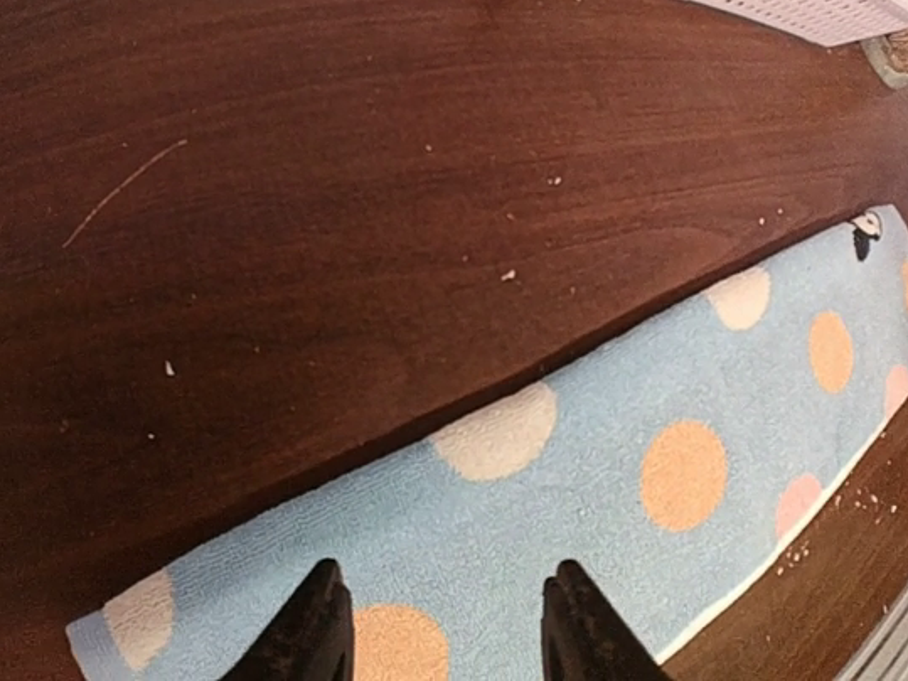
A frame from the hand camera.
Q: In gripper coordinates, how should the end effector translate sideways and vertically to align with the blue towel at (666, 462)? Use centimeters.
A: right 8.5; down 5.7
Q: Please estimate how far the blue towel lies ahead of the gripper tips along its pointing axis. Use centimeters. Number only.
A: 9.5
